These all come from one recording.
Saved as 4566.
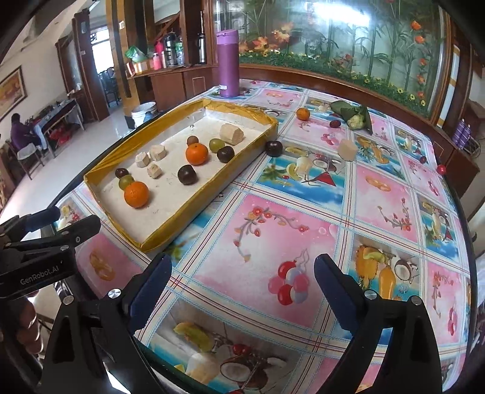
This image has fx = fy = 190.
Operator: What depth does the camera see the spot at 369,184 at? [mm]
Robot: 249 millimetres.
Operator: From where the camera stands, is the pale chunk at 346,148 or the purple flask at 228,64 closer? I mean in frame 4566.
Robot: The pale chunk.
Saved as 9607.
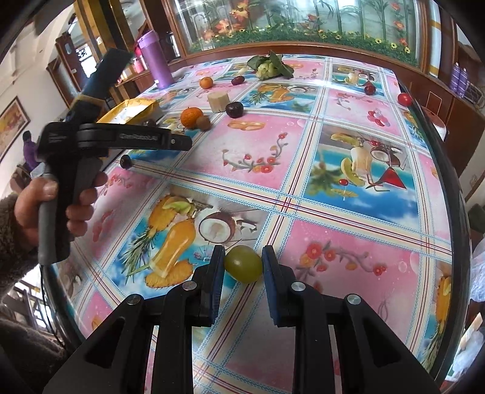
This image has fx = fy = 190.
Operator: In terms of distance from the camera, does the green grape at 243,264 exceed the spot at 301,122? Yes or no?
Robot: No.
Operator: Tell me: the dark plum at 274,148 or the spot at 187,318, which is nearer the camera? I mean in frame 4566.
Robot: The spot at 187,318.
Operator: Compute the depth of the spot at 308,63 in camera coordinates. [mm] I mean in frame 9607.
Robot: 350 millimetres.
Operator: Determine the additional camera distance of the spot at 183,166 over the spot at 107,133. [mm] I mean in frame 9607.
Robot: 107 millimetres.
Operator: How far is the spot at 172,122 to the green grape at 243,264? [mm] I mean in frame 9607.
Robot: 288 millimetres.
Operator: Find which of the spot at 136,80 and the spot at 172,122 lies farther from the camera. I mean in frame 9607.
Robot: The spot at 136,80.
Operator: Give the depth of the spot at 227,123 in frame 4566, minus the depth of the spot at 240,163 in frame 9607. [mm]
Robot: 106 millimetres.
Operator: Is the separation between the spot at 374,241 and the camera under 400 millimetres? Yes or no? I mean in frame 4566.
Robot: Yes.
